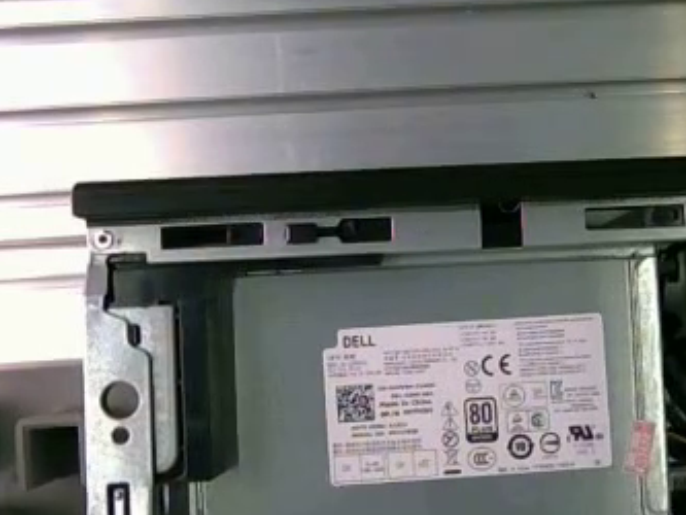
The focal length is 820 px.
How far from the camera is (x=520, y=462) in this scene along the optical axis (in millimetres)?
216

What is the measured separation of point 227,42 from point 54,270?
5.32 inches

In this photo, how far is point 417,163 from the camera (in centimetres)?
38.7

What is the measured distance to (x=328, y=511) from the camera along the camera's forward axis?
21.9 cm

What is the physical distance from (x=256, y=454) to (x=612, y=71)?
10.46 inches

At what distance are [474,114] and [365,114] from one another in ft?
0.170

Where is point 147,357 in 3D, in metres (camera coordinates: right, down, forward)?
(-0.049, 0.026, 0.211)

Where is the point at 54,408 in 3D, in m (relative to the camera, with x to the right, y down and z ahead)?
(-0.132, 0.070, 0.383)

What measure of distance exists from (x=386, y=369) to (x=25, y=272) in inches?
9.35

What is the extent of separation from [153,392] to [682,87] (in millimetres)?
296

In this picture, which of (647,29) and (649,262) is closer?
(649,262)

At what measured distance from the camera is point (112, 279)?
0.715ft

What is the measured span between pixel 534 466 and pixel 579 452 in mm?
13

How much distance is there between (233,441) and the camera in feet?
0.725

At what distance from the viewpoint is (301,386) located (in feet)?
0.728

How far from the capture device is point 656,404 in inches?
8.45

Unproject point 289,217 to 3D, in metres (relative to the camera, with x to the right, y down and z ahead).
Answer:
(-0.014, -0.010, 0.216)

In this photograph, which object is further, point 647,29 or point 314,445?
point 647,29

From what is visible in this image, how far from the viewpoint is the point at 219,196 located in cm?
21.7

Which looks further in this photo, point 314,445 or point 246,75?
point 246,75

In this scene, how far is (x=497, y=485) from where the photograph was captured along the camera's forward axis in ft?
0.709
